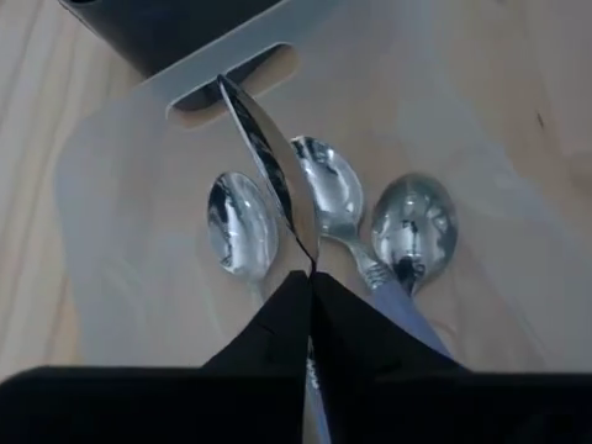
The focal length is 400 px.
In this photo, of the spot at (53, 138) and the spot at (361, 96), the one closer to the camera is the spot at (361, 96).
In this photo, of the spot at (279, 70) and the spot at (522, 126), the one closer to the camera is the spot at (522, 126).
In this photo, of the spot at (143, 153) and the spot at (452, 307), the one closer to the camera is the spot at (452, 307).
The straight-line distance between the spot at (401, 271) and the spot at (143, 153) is 6 inches.
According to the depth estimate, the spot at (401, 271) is 6 inches from the camera.
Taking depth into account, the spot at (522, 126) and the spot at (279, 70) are 5 inches apart.
